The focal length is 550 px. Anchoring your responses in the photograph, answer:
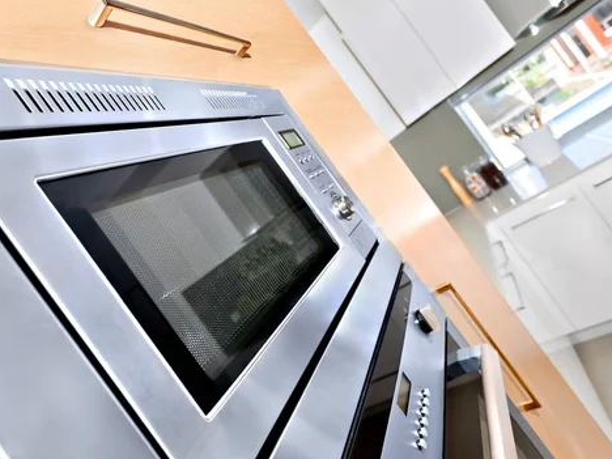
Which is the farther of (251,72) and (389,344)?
(251,72)

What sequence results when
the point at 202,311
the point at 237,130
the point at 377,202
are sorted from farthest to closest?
the point at 377,202 > the point at 237,130 > the point at 202,311

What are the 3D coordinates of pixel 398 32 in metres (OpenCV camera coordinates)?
(0.48, -1.03, 2.90)

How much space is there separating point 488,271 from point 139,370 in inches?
113

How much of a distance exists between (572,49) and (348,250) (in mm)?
2498

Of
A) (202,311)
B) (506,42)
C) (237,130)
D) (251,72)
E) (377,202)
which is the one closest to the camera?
(202,311)

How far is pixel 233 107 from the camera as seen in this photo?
78cm

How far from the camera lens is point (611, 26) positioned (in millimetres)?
2657

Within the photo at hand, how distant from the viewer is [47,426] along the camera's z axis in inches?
11.3

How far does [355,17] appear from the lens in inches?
119

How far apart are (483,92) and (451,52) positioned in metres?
0.37

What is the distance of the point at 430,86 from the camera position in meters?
2.94

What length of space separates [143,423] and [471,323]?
1.06 metres

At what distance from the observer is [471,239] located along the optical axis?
10.4ft

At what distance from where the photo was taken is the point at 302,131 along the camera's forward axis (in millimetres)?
1005

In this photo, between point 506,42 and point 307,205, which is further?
point 506,42

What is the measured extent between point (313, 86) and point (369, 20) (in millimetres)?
2013

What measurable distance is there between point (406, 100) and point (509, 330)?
191cm

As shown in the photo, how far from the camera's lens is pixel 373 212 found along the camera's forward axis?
117 cm

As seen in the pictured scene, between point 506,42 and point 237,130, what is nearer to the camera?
point 237,130

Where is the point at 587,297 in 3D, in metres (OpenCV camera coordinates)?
(1.23, 0.30, 2.45)

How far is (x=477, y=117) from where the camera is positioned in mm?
3145

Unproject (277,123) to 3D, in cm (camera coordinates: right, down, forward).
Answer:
(-5, -17, 89)
